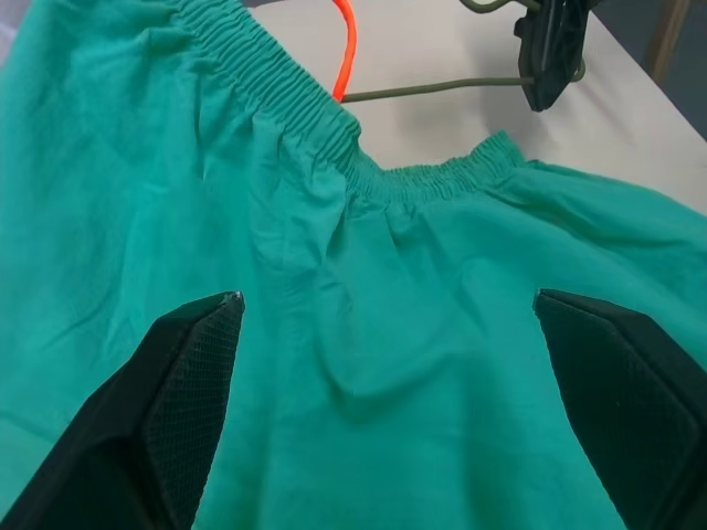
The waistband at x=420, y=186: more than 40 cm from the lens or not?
No.
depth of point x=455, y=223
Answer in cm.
20.0 cm.
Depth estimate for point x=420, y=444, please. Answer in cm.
16.0 cm.
